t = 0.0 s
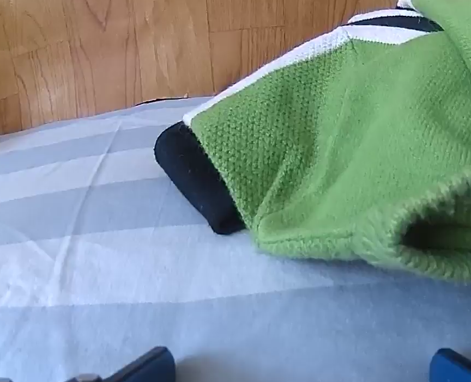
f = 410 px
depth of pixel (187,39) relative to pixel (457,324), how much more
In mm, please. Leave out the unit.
344
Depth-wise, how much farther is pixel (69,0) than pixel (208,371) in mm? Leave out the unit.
310
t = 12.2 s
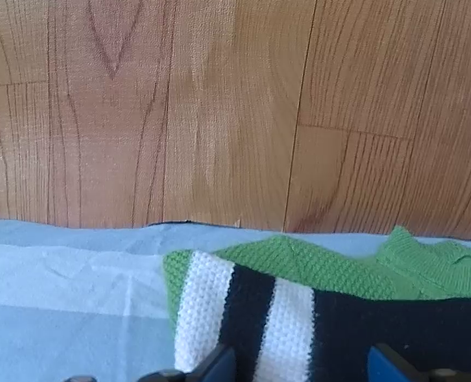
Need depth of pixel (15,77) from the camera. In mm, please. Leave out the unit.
253
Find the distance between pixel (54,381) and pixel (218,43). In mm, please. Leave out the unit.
213
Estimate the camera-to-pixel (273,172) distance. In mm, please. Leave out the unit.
286
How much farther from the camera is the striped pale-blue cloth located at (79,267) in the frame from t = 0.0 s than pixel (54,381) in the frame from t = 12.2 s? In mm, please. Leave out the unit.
78
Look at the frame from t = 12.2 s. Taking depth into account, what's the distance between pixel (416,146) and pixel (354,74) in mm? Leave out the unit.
73
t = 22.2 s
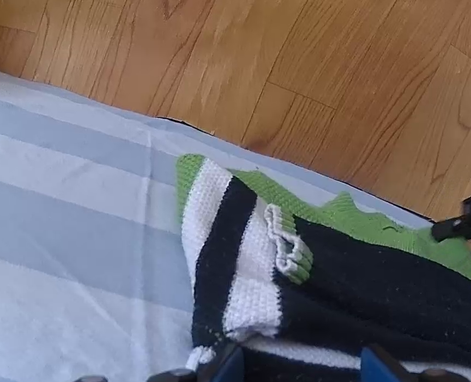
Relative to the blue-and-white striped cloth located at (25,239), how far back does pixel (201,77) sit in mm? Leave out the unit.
246
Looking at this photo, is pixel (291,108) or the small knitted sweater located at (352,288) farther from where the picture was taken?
pixel (291,108)
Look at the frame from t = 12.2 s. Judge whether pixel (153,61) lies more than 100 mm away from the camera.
yes
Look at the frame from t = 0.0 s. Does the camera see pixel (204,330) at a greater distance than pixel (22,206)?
no
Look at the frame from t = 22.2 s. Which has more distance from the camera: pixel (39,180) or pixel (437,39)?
pixel (437,39)
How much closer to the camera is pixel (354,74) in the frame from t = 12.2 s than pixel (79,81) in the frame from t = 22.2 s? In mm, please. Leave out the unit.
151
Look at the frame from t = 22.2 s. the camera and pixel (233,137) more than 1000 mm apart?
no
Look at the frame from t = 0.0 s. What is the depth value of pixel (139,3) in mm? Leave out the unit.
479
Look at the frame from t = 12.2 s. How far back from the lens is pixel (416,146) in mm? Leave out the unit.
279
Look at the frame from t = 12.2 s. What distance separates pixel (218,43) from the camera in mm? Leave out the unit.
252
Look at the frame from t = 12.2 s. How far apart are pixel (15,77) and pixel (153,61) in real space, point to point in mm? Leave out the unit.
103
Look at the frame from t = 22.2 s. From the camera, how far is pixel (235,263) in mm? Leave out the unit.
202
